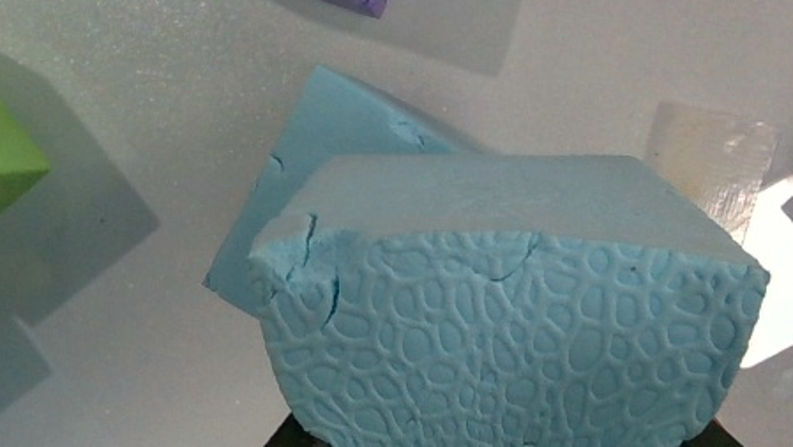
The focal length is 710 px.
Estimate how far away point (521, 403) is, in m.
0.080
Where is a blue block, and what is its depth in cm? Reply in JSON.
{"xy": [502, 331], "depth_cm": 7.7}
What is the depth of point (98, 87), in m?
0.227
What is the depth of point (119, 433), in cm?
24.5
